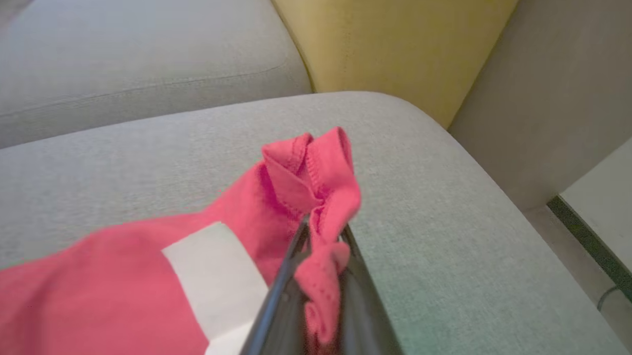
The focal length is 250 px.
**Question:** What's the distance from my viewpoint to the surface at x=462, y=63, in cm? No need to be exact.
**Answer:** 44 centimetres.

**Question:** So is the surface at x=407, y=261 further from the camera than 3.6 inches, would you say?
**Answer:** Yes.

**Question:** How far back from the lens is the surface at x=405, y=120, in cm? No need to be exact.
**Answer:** 29 centimetres.

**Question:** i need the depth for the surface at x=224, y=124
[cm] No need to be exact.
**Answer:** 26 centimetres.

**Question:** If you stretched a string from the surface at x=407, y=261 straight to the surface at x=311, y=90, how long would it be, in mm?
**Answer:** 376 millimetres.

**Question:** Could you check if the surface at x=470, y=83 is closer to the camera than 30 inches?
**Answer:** Yes.

